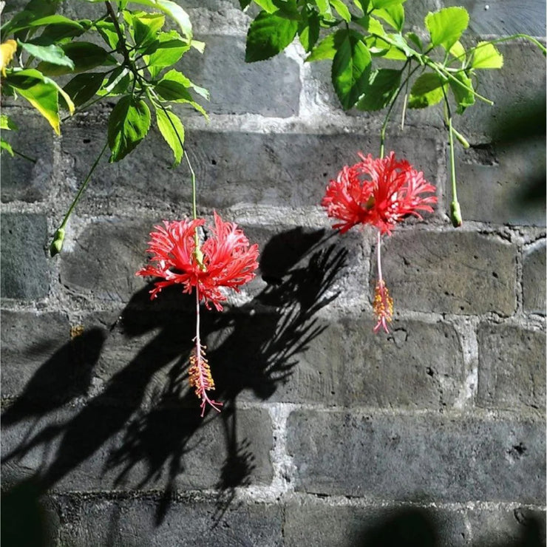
Quick check: width of the red hibiscus flower near 200,276? Give it in metres. Roughly is fine. Just the number.
0.07
what length is the pendulous flower stem near 61,228
Give it in metres. Roughly is fine. Just the number.
0.07
I'm curious how long the red hibiscus flower near 200,276 is. Give it in metres. Roughly is fine. Just the number.
0.11
What distance is the red hibiscus flower near 200,276 from the camera at? Give it in metres. Roughly is fine. Just the number.
0.54
Which measures more along its longest side: the thin hanging stem near 453,168 or the brick near 233,165?
brick
Between the brick near 233,165 and the pendulous flower stem near 61,228, what's closest to the camera?
pendulous flower stem
